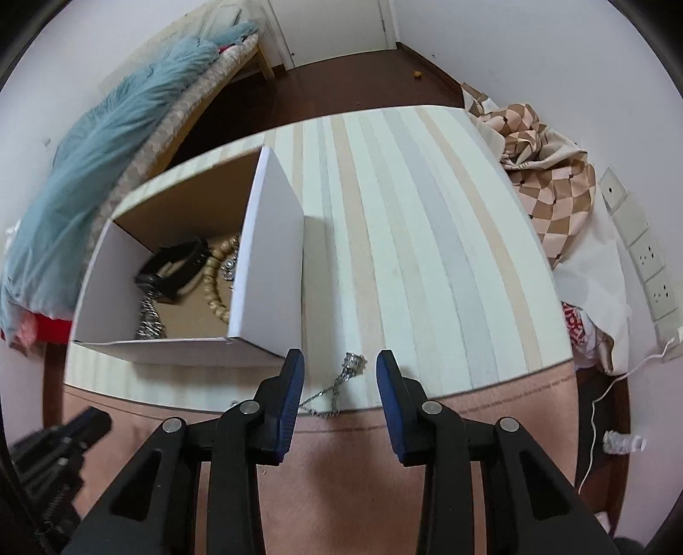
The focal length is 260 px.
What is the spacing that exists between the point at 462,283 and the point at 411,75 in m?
1.663

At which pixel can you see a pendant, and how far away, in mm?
(354, 362), 149 mm

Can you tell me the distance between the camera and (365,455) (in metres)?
0.125

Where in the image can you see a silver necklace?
(333,389)

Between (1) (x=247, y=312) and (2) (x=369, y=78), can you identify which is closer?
(1) (x=247, y=312)

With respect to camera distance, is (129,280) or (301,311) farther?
(129,280)

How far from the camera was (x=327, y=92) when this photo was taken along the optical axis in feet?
3.916

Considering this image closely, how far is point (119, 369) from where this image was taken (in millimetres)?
186

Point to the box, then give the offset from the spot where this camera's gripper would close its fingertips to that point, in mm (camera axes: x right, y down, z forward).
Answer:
(265,265), offset (-36, -48, -8)

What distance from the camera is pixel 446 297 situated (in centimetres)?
15.3

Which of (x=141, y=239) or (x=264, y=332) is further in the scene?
(x=141, y=239)

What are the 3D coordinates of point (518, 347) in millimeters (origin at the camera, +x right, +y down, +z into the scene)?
(107, 34, 129)

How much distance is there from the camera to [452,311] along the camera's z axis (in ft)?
0.486

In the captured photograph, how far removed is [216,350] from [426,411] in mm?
93

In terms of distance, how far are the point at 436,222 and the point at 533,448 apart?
158mm

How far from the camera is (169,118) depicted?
52.3 centimetres

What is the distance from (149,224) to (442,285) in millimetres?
243

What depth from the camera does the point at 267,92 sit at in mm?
1412

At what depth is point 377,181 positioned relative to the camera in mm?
202

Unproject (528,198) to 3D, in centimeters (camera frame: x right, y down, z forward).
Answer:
(41.5, -20.2, 44.3)
